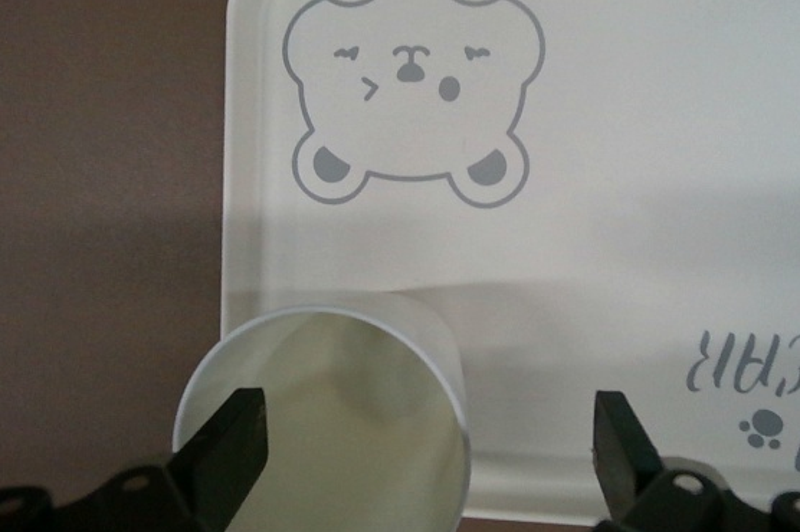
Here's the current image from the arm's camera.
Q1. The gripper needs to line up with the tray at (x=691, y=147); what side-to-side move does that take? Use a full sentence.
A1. Seen from the wrist camera, the tray at (x=691, y=147) is offset from the fingertips by 9.6 cm to the right.

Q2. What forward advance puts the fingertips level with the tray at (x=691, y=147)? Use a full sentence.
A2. Along the gripper's pointing direction, the tray at (x=691, y=147) lies ahead of the fingertips by 5.3 cm.

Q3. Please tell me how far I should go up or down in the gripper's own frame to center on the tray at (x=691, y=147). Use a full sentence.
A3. Viewed through the wrist-mounted camera, the tray at (x=691, y=147) is displaced vertically from the gripper's boresight by 8.2 cm up.

